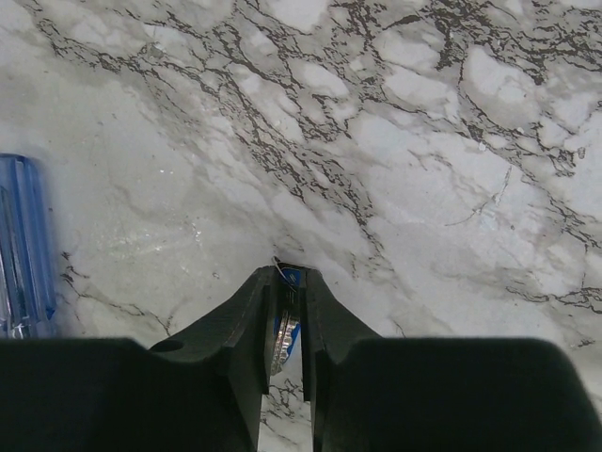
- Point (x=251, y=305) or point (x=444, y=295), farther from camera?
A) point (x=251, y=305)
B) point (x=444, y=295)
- B
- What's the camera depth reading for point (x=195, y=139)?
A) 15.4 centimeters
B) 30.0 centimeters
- A
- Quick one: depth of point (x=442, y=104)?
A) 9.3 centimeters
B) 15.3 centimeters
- B
